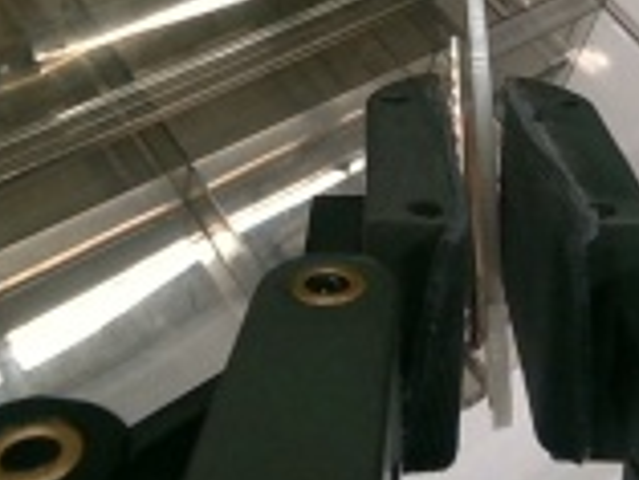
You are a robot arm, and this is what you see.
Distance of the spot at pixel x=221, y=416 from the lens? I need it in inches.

2.5 in

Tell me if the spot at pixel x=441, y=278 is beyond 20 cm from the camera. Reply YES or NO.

NO

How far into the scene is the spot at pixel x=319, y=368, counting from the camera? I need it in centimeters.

6.7 cm

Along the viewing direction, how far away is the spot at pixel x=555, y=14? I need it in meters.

0.248 m

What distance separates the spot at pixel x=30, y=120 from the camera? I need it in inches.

7.3 in

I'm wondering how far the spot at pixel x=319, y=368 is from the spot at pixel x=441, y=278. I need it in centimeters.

2.1 cm

